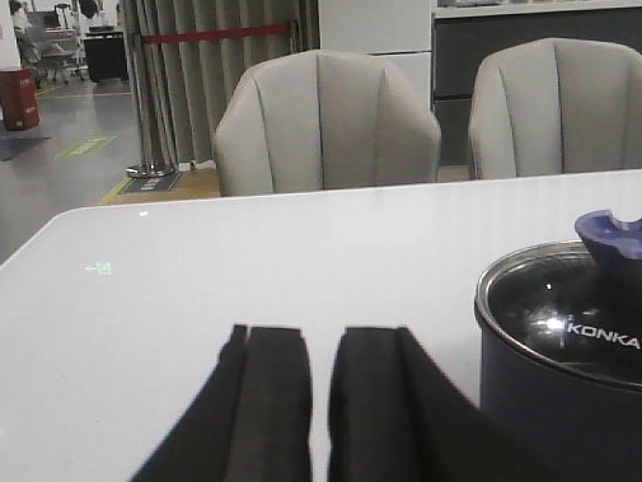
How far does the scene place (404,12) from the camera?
309.9 centimetres

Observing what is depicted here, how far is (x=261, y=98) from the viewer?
1.358 metres

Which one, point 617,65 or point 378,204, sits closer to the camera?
point 378,204

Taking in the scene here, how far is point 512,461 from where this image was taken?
0.078 meters

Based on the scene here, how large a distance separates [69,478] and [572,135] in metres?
1.274

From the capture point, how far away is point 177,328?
1.853 feet

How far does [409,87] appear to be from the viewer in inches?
53.24

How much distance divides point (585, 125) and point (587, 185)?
1.769 ft

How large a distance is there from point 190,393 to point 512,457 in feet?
1.372

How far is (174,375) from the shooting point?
19.48 inches

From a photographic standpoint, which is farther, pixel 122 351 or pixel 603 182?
pixel 603 182

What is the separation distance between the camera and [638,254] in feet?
1.092

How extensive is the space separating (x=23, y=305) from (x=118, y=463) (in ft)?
0.934

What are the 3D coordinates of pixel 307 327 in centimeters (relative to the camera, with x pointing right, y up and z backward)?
(-1.2, -7.7, -55.6)

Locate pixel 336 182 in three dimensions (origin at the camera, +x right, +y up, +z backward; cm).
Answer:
(3.5, 13.4, -141.9)

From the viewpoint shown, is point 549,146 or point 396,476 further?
point 549,146

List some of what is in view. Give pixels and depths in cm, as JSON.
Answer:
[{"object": "pot", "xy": [575, 434], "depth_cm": 32.0}]

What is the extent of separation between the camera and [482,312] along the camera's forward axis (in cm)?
36.8
